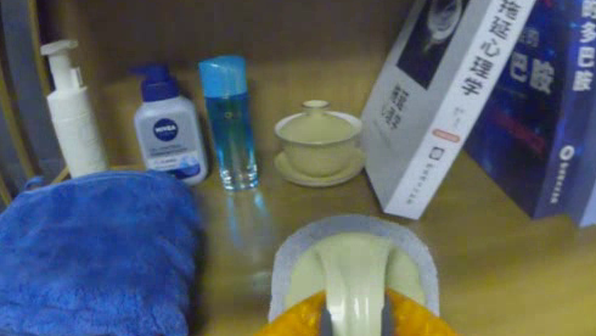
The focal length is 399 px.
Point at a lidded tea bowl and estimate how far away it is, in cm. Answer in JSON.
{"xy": [317, 140], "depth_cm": 34.5}
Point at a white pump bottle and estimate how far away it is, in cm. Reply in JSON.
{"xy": [72, 111], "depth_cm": 30.1}
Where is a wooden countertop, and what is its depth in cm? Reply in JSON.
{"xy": [545, 274], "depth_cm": 25.1}
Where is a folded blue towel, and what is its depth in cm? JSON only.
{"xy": [83, 258], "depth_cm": 18.2}
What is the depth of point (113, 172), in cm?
27.9
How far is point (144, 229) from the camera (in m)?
0.220
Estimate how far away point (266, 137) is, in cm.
44.6
